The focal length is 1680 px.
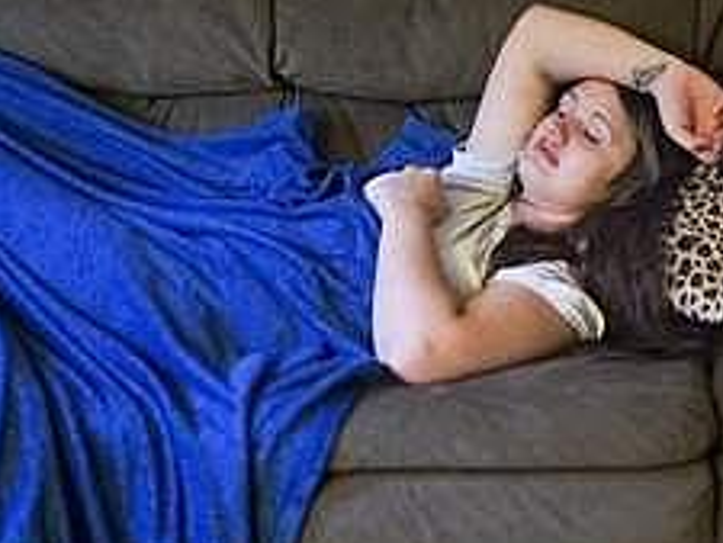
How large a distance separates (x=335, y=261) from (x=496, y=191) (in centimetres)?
23

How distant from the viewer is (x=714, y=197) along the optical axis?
2.04 meters

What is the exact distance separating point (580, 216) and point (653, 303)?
0.59 ft

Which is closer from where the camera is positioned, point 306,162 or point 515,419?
point 515,419

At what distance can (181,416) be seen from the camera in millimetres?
1880

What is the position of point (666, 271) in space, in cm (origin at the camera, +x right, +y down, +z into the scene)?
(36, 0, 198)

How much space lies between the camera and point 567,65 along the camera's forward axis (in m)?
2.22

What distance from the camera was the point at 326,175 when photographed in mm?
2254

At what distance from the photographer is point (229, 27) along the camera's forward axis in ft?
7.87

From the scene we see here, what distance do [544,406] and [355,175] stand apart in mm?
563

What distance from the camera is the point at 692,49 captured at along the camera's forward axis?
2.31m

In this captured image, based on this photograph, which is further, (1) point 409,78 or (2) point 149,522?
(1) point 409,78

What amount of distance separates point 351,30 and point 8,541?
2.96ft

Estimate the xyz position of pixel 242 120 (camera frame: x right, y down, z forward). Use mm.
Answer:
(-166, -212, 2412)

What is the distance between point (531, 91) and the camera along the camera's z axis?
222 centimetres

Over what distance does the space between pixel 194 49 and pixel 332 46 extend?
0.65ft

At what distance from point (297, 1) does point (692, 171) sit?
636mm

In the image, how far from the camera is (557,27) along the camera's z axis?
224cm

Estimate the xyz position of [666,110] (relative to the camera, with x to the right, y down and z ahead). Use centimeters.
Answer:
(39, -21, 215)

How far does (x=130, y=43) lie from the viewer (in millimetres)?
2418
